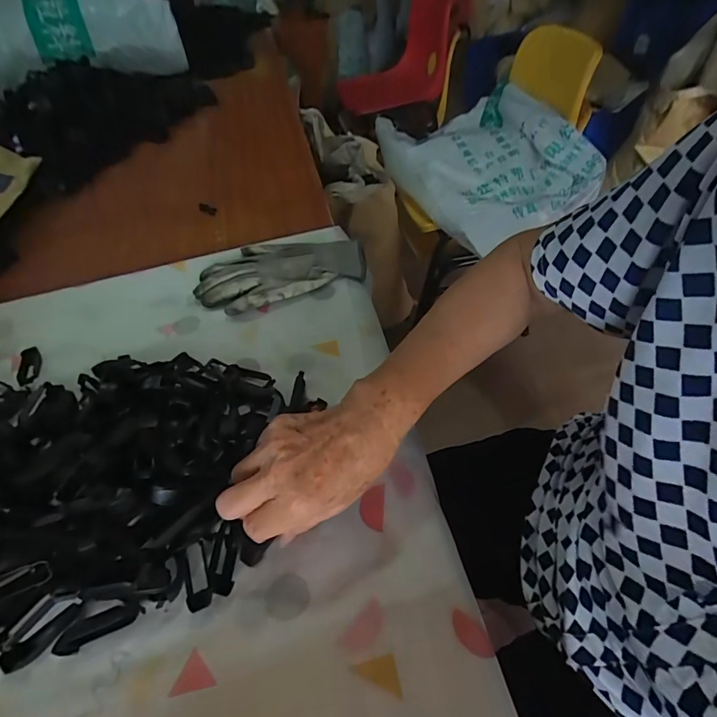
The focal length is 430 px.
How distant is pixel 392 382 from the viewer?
32.7 centimetres

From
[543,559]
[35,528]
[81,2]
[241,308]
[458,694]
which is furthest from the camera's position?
[81,2]

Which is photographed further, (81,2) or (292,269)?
(81,2)

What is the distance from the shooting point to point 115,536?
0.32 meters

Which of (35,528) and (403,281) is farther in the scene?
(403,281)

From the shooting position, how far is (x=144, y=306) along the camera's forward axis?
1.699ft

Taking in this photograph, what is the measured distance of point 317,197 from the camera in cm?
80.2

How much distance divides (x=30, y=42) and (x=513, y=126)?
3.674 ft

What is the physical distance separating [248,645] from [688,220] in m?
0.38

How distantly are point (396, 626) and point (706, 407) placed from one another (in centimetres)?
24.3

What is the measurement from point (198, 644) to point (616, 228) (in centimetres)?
40.0

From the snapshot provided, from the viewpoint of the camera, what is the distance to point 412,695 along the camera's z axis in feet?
0.91

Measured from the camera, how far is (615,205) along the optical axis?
287 mm

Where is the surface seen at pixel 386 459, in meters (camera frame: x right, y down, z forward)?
(0.021, 0.074, 0.313)

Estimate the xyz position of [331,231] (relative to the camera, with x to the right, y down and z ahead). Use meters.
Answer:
(-0.038, -0.181, 0.610)

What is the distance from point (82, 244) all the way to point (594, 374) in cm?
111.2

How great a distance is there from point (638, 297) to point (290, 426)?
255mm

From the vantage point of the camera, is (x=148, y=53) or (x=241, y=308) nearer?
(x=241, y=308)

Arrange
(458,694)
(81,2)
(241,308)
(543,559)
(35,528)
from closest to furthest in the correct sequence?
(458,694)
(35,528)
(543,559)
(241,308)
(81,2)

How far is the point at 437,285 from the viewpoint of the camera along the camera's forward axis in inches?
41.17

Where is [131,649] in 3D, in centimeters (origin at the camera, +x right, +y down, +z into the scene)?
(-15.8, 20.3, 29.9)

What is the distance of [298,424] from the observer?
31.9 cm

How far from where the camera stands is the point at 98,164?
32.66 inches
